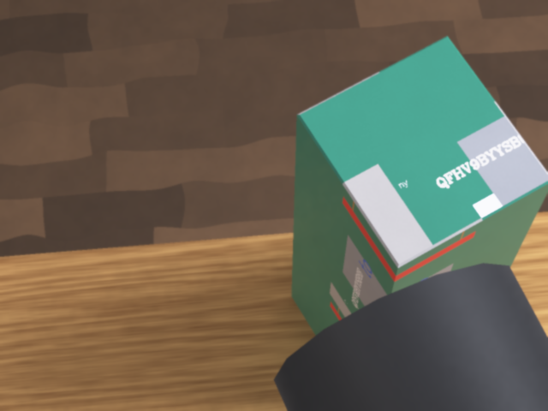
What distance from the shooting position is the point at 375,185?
44.9 centimetres

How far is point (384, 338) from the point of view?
0.30m

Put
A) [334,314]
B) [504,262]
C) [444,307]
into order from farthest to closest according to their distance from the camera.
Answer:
[334,314] > [504,262] > [444,307]

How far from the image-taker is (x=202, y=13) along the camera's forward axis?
1.75m

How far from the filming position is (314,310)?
0.61 meters

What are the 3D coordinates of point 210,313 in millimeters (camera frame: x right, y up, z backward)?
(-33, -56, -650)

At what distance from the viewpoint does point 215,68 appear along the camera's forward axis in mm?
1718

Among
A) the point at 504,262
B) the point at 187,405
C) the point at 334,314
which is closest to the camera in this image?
the point at 504,262

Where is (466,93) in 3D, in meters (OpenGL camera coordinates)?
(0.071, 0.041, -0.463)

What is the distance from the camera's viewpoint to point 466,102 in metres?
0.46

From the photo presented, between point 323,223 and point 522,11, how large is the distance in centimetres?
131.8

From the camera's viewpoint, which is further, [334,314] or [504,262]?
[334,314]

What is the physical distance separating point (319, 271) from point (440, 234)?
0.12m

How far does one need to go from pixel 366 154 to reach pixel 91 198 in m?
1.22

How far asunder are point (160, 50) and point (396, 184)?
1.31m

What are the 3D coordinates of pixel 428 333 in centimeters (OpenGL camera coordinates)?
(3.7, -3.1, -29.9)

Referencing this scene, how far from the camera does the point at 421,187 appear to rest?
17.65 inches

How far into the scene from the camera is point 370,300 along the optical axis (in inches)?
19.63

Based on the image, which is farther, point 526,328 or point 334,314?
point 334,314

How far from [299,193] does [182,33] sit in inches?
49.23

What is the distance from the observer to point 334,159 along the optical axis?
453 millimetres

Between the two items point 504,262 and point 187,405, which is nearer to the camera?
point 504,262

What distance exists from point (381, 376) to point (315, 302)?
0.30 meters
